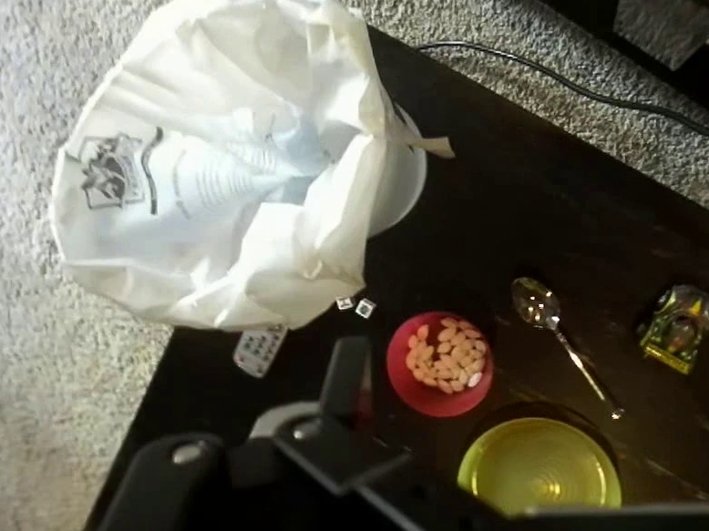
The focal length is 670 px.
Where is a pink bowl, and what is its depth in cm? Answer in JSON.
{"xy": [441, 363], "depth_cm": 79.4}
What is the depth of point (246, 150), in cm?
52.9
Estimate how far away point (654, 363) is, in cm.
73.2
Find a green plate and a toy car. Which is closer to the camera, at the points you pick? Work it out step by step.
Green plate: pixel (539, 463), depth ≈ 78.4 cm
Toy car: pixel (678, 329), depth ≈ 70.6 cm
Depths: 70.6 < 78.4
Answer: toy car
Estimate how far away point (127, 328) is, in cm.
140.7
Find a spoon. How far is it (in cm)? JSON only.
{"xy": [567, 344], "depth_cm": 75.3}
